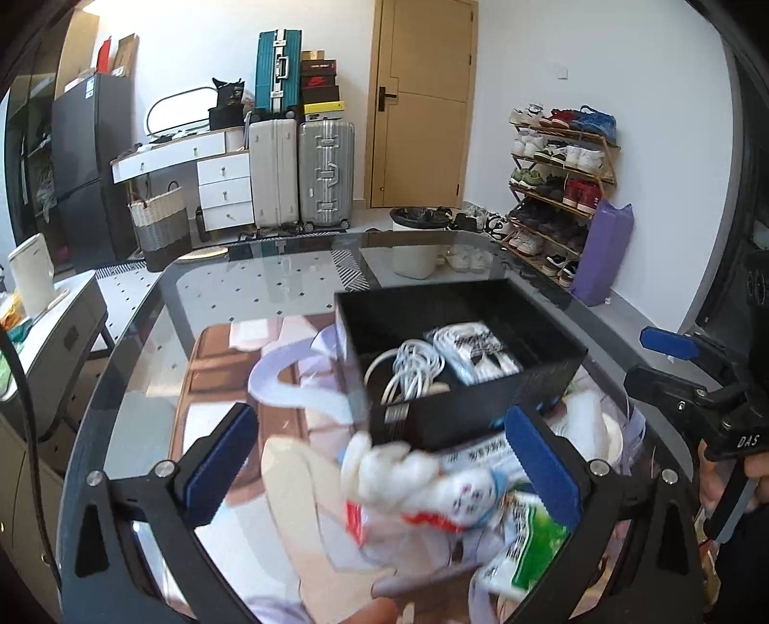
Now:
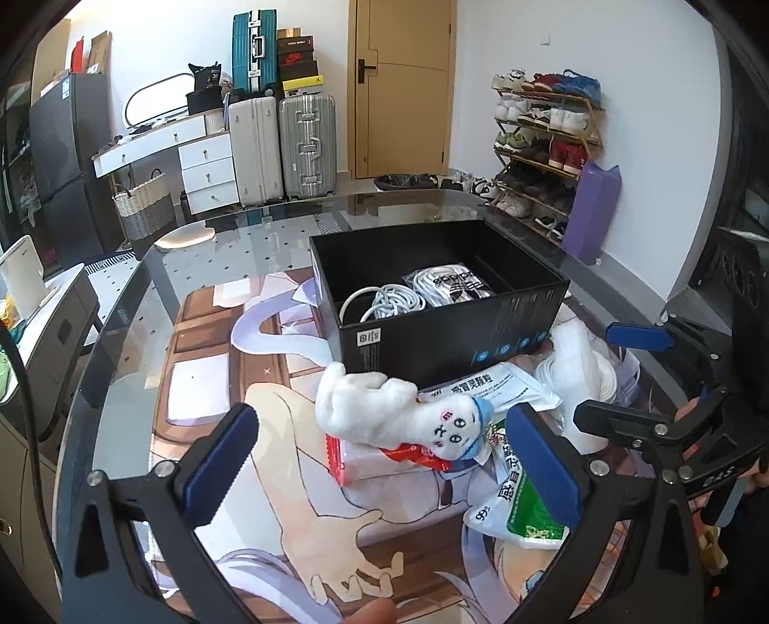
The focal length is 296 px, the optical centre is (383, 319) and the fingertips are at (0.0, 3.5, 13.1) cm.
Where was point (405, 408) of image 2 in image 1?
[427, 484]
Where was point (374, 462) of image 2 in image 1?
[392, 524]
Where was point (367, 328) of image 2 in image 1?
[396, 407]
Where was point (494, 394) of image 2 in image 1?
[507, 458]
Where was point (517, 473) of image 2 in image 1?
[525, 536]
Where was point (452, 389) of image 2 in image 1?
[470, 455]
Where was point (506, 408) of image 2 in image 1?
[520, 473]
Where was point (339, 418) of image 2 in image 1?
[366, 490]
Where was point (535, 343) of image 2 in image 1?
[549, 407]
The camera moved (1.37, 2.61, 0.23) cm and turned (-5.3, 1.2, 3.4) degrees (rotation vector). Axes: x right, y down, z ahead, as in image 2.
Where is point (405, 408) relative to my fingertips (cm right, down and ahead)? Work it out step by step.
Same point in image 1: (427, 484)
Lens distortion: too large to triangulate
Estimated depth ~ 13.6 cm
Right of the camera = (x - centre x) * depth / focal length = (405 - 383) * 13.6 / 296 = 1.0 cm
Down from the camera = (y - centre y) * depth / focal length = (408 - 319) * 13.6 / 296 = 4.1 cm
Offset = (right, down, depth) - fingertips = (1.0, 4.1, 13.6) - (0.0, 3.5, 13.1) = (1.0, 0.6, 0.5) cm
Between the fingers? yes
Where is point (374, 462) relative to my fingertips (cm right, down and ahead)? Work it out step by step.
Same point in image 1: (392, 524)
Lens distortion: too large to triangulate
Estimated depth ~ 14.4 cm
Right of the camera ~ -0.5 cm
Down from the camera ~ 7.6 cm
Offset = (right, down, depth) - fingertips = (-0.5, 7.6, 14.4) - (0.0, 3.5, 13.1) = (-0.5, 4.1, 1.3) cm
Between the fingers? no
